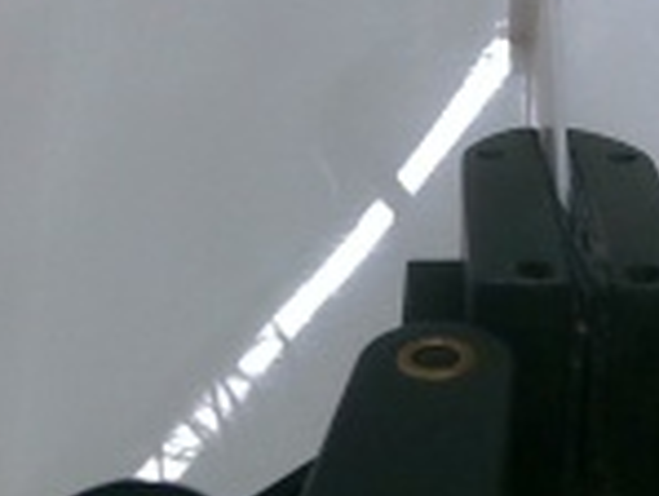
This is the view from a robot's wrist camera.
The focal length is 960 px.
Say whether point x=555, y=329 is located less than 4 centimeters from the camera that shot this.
no
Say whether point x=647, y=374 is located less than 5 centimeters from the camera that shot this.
no
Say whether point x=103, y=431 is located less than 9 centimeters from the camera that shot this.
no
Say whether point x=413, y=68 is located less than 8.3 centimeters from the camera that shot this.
no
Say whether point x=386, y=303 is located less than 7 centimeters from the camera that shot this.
no
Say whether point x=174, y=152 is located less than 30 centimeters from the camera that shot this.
yes
